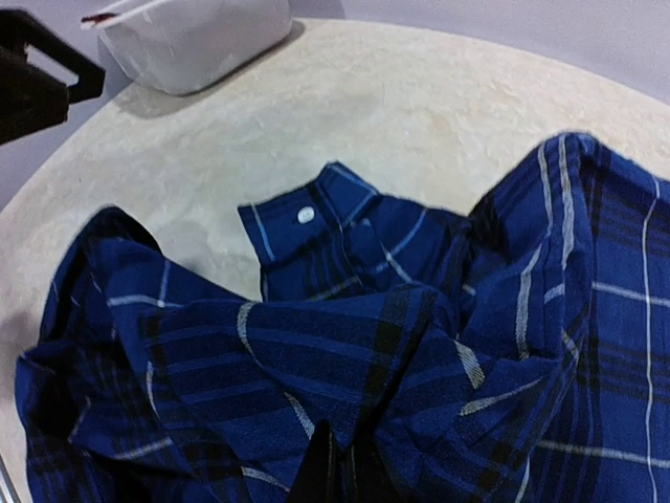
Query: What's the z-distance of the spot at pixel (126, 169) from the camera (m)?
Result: 0.362
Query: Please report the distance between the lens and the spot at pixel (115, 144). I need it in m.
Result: 0.407
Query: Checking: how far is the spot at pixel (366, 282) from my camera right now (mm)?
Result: 204
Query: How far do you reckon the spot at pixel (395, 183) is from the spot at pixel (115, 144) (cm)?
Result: 38.3
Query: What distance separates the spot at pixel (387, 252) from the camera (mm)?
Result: 214
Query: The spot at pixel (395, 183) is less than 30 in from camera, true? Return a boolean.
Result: True
